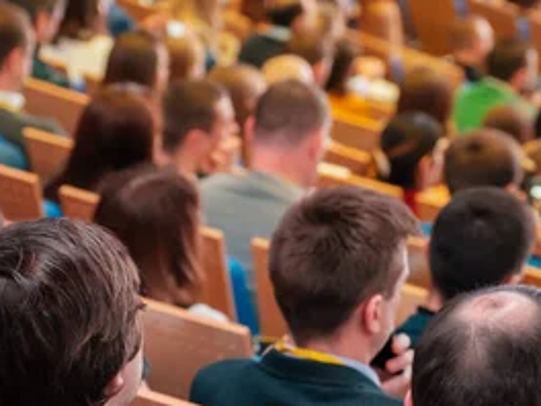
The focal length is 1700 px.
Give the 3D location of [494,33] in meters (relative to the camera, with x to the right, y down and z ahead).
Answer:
(1.53, -1.15, 11.72)

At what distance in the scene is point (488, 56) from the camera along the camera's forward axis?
8579mm

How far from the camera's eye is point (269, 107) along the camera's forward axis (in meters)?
5.05

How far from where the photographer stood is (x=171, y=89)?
5.25 meters

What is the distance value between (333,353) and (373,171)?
9.78 feet

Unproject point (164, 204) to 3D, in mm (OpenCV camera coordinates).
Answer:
(-235, 2, 3789)

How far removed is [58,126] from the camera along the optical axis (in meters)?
5.89

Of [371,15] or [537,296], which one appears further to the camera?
[371,15]

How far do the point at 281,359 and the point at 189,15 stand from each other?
17.5 ft

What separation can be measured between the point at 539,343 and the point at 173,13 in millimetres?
6278

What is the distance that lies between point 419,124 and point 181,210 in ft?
7.11

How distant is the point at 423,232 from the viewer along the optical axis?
17.1 feet

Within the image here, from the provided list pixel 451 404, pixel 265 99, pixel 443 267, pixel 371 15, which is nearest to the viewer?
pixel 451 404

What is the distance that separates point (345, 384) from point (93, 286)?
93 cm

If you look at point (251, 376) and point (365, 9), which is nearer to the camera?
point (251, 376)

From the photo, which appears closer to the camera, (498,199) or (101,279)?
(101,279)

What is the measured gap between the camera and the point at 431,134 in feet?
19.2

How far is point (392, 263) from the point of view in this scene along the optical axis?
314cm

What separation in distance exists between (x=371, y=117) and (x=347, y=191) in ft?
15.0

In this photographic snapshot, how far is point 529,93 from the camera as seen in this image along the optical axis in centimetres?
858

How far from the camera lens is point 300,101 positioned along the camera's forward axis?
5018 millimetres

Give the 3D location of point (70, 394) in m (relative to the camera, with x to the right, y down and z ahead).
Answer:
(-0.25, 0.24, 2.12)

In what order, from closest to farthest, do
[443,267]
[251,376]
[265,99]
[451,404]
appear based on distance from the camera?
[451,404], [251,376], [443,267], [265,99]
